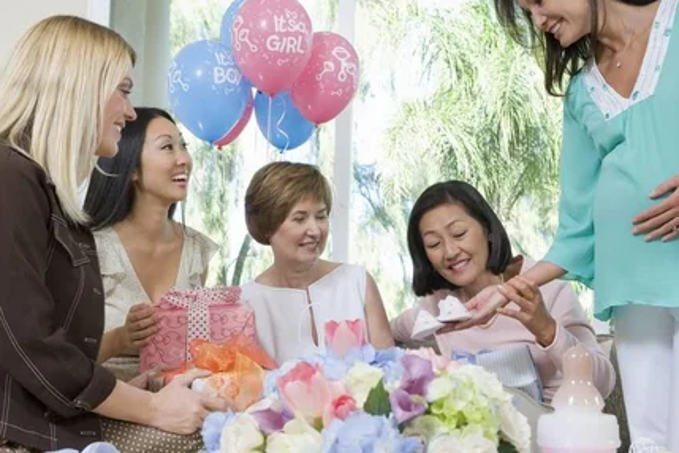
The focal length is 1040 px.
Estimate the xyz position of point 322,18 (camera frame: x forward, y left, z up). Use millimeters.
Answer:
(4403, 74, 882)

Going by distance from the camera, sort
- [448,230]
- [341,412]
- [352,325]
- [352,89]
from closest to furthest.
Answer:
[341,412]
[352,325]
[448,230]
[352,89]

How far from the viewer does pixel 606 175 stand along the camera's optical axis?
204cm

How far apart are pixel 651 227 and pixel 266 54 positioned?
1.52 metres

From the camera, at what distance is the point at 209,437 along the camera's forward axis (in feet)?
3.19

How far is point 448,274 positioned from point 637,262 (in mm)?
824

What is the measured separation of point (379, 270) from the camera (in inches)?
167

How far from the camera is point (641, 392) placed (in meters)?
1.98

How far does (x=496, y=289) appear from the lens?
85.8 inches

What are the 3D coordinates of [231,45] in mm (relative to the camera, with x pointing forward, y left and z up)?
(3254, 337, 568)

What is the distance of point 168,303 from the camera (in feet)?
8.09

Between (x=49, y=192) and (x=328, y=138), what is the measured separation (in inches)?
104

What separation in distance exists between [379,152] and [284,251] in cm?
150

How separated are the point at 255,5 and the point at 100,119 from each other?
4.52 ft

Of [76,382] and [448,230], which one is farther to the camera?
[448,230]

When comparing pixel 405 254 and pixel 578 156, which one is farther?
pixel 405 254

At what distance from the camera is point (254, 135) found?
4339 mm

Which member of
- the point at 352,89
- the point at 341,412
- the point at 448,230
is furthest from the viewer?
the point at 352,89

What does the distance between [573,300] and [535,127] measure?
62.5 inches

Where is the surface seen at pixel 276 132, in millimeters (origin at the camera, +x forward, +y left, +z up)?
(3476, 212, 316)

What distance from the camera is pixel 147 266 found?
2806 mm

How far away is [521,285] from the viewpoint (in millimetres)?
2167
